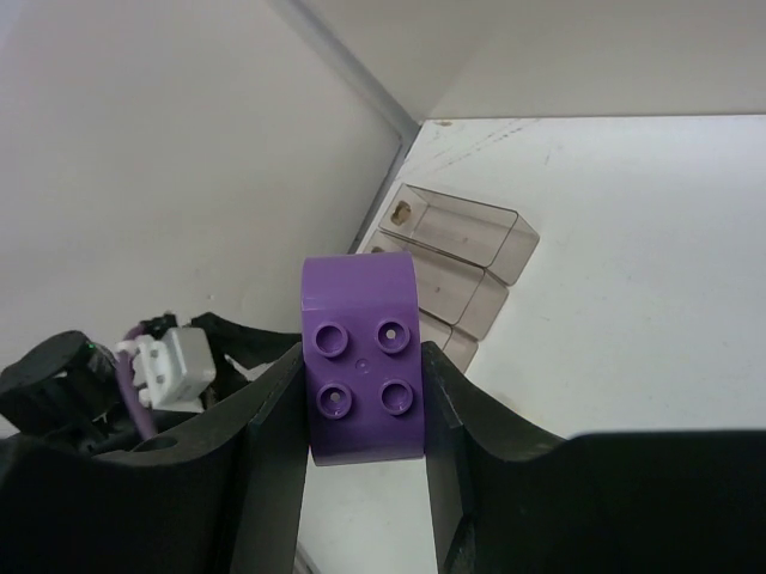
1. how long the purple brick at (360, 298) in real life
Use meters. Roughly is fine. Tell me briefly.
About 0.06 meters, I think.
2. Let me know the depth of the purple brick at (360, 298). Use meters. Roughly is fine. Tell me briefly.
0.13 meters.
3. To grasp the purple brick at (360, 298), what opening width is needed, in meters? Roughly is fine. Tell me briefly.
Around 0.03 meters across.
